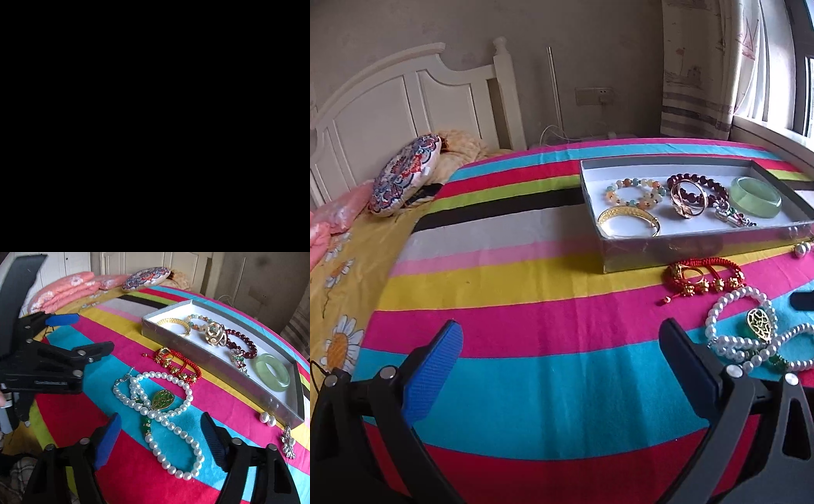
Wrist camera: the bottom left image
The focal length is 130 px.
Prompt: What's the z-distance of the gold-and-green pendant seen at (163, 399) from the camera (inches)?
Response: It's roughly 5.4 inches from the lens.

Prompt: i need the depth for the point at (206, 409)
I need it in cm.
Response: It's 13.5 centimetres away.

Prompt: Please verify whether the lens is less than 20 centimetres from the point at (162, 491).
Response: yes

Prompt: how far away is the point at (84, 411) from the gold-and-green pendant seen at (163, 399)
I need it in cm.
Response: Roughly 8.9 centimetres.

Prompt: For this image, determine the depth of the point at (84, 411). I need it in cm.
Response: Estimated at 12.9 centimetres.

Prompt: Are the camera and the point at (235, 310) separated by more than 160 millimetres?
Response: yes

